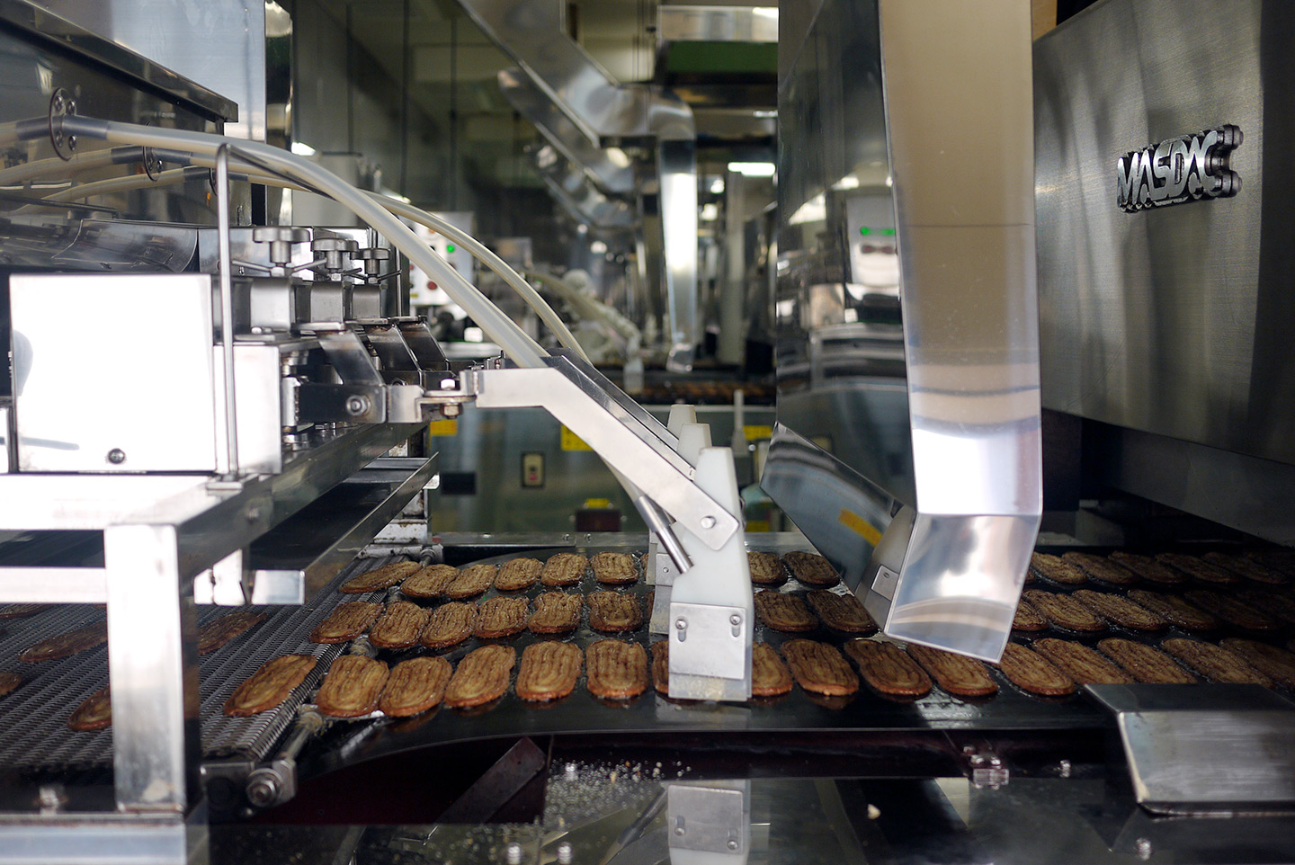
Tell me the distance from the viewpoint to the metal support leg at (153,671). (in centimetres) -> 65.0
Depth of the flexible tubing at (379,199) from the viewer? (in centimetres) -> 95.2
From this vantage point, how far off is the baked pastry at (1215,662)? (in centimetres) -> 96.2
